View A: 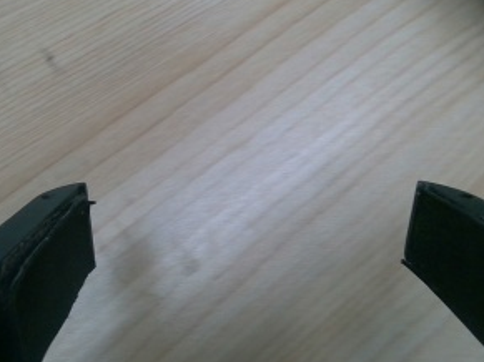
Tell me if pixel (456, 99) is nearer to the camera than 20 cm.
yes
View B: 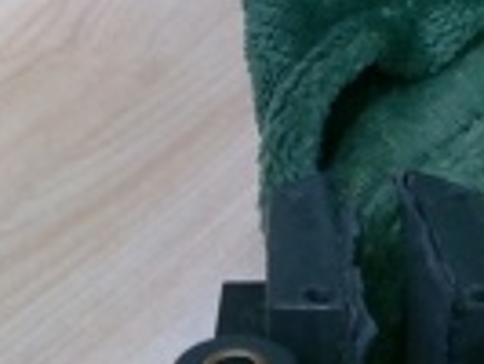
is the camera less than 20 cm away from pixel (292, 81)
yes
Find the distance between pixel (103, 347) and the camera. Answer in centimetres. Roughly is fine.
22 cm
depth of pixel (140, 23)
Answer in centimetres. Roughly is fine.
27 cm
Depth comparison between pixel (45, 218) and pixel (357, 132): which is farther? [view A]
pixel (357, 132)
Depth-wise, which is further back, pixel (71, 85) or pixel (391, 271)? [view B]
pixel (71, 85)
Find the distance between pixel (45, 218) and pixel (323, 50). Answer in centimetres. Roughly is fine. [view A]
12 cm
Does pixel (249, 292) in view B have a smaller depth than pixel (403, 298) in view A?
yes
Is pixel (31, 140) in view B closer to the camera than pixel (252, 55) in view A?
no
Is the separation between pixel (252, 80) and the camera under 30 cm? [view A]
yes
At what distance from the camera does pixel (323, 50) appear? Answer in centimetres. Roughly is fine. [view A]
15 cm
